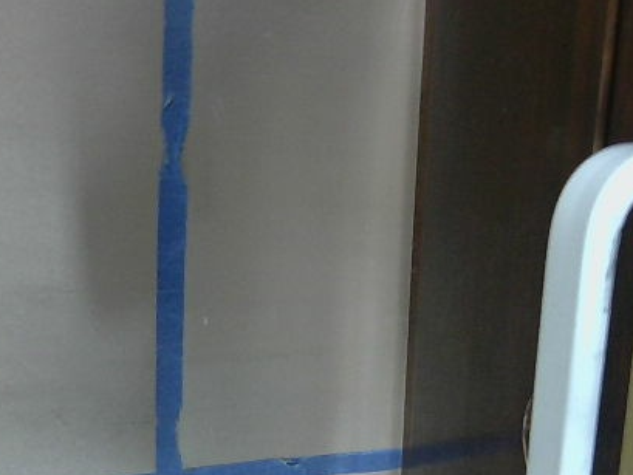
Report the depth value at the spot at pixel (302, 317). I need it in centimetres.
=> Roughly 29 cm from the viewpoint.
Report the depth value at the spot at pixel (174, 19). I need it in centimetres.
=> Roughly 26 cm from the viewpoint.
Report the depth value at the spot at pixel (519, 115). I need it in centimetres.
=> Roughly 21 cm from the viewpoint.
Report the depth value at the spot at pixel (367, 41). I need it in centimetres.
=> Roughly 28 cm from the viewpoint.
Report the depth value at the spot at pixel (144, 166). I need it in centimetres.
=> Roughly 26 cm from the viewpoint.
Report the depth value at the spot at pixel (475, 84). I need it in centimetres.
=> Roughly 24 cm from the viewpoint.
